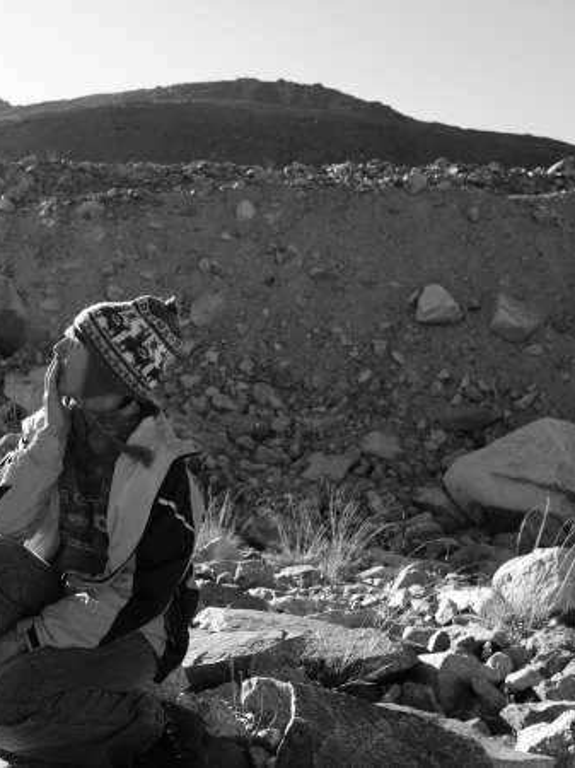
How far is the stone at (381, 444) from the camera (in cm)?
743.0
